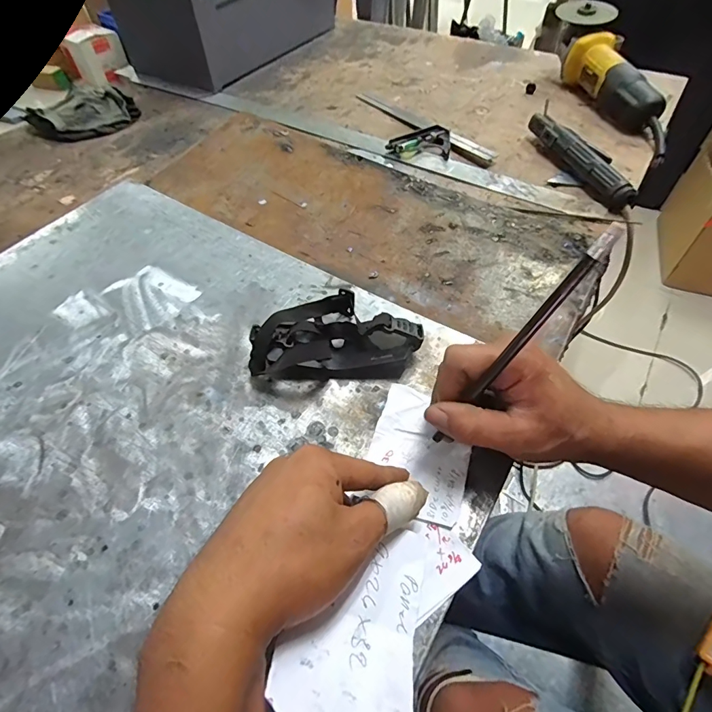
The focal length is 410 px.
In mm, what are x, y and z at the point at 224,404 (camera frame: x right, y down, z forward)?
(-108, 40, 339)

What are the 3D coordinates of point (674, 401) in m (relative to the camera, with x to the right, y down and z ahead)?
(0.854, 0.123, 1.108)

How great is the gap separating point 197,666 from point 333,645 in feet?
0.256

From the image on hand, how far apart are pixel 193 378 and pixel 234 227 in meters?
0.213

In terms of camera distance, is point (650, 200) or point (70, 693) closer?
point (70, 693)

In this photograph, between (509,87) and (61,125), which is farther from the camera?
(509,87)

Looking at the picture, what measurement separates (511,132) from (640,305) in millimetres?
996

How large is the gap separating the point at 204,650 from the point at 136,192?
1.703ft

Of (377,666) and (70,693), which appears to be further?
(70,693)

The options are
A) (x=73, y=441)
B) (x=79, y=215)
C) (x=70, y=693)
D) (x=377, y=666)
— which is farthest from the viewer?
(x=79, y=215)

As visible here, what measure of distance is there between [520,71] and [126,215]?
2.455ft

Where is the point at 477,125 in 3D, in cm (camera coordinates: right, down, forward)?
(19.3, -36.5, 65.5)

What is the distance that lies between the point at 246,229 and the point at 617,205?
0.441 metres

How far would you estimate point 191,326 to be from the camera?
38.8cm

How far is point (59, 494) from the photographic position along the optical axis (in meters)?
0.297

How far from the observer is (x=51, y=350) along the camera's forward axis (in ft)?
1.226

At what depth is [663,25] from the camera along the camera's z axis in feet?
4.024

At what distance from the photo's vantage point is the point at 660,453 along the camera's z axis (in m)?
0.270

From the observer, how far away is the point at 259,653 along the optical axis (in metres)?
0.174

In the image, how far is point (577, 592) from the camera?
0.430 m

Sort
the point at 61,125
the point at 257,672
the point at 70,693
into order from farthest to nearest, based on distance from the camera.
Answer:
the point at 61,125 > the point at 70,693 > the point at 257,672

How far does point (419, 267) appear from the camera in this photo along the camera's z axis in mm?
443

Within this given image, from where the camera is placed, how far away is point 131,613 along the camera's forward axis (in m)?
0.255
